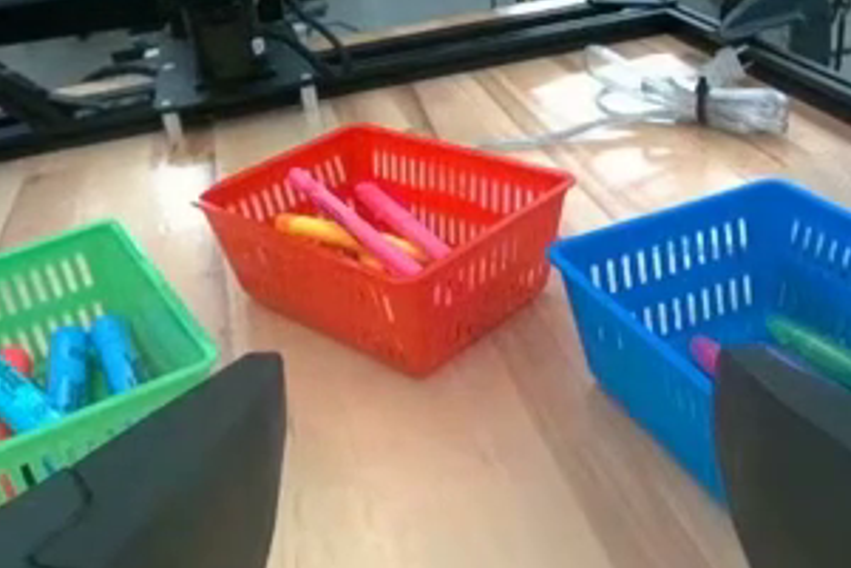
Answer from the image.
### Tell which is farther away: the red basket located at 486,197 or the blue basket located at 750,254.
the red basket

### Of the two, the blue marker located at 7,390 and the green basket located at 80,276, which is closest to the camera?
the blue marker

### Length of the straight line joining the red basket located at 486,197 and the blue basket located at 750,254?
around 13 centimetres

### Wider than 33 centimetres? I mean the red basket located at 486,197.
no

